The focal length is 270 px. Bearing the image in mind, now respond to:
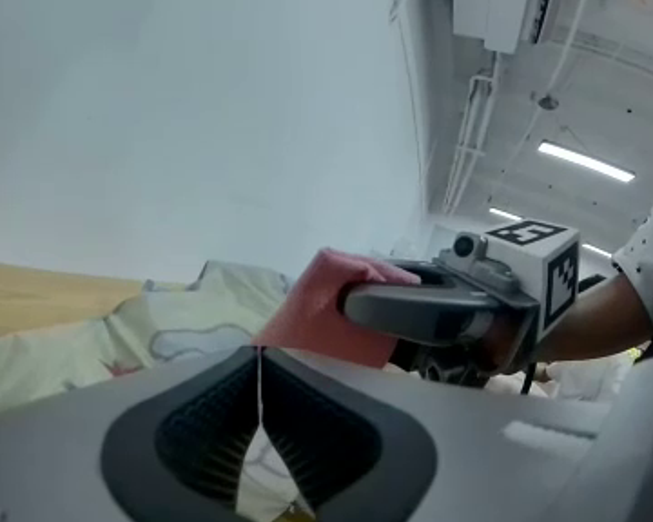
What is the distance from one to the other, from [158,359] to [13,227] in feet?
1.079

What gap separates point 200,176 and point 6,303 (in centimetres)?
40.8

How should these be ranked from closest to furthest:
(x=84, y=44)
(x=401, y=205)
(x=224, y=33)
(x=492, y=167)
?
(x=84, y=44)
(x=224, y=33)
(x=401, y=205)
(x=492, y=167)

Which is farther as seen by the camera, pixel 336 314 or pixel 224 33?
pixel 224 33

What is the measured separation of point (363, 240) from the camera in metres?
1.858

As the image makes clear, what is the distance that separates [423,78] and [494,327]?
234.4 centimetres

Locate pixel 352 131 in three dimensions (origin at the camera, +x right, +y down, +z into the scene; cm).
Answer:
(12.6, -52.9, 107.0)

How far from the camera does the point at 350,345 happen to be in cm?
18.4

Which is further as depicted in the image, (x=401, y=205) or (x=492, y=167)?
(x=492, y=167)

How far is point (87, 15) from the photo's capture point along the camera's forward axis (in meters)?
0.181

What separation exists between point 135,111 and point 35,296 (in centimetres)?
31.8

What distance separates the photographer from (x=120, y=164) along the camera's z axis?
336 millimetres

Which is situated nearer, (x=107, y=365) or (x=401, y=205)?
(x=107, y=365)

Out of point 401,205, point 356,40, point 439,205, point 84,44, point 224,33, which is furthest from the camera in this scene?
point 439,205

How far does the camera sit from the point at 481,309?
175 mm

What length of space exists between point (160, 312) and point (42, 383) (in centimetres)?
11.0

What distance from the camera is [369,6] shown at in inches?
31.75

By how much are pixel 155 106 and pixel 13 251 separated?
32.6 centimetres

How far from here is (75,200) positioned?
11.54 inches

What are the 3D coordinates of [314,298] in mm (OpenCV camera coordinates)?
(-7, 22, 162)

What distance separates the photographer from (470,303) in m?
0.174

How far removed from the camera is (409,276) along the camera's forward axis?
20.4 cm

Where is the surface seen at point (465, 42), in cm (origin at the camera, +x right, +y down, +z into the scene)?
(136.2, -184.5, 195.5)
